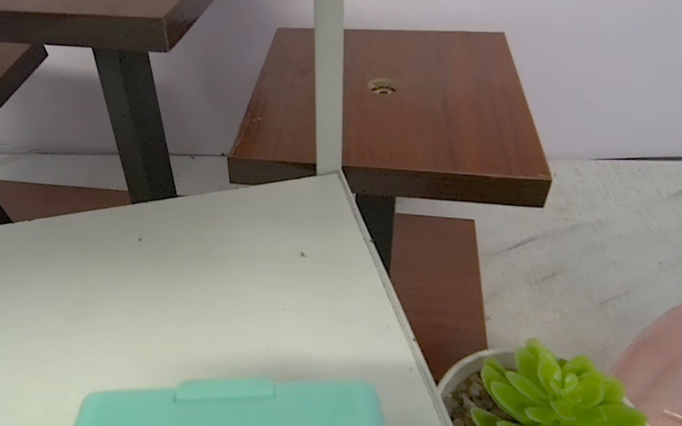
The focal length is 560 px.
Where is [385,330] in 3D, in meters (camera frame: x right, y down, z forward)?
(0.013, 0.037, 0.197)

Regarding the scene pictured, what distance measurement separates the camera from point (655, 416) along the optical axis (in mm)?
290

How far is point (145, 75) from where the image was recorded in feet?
1.110

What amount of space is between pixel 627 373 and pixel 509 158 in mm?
121

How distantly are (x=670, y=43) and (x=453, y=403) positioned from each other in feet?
1.247

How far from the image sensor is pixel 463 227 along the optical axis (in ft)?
1.548

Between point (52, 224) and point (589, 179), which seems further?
point (589, 179)

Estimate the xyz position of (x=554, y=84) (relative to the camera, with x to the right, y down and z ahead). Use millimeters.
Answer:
(180, -106, 526)

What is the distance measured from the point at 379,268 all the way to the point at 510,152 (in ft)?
0.333

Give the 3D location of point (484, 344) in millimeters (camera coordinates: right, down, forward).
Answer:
(88, 79, 388)

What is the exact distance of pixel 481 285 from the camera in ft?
1.401

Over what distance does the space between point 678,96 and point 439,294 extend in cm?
28.7

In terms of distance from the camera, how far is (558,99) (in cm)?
53.5

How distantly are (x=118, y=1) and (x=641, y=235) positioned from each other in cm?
43.2

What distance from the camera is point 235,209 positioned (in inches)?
9.60

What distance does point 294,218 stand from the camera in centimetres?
24.1

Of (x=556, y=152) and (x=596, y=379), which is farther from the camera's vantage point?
(x=556, y=152)

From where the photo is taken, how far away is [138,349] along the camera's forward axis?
0.609 ft

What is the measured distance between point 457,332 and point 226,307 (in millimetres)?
230

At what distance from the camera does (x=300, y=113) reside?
30.5 cm

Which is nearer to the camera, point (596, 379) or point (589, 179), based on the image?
point (596, 379)
